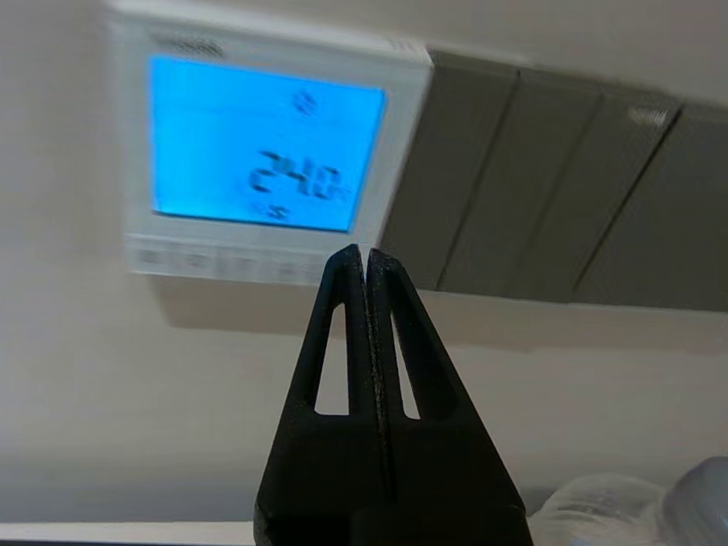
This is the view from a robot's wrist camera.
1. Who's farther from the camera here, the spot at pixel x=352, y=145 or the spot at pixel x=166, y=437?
The spot at pixel x=166, y=437 is more distant.
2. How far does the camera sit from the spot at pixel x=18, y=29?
About 13.6 centimeters.
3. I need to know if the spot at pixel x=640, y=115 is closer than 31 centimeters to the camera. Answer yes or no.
yes
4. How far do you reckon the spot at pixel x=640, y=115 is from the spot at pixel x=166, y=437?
Estimated: 25.8 centimeters.
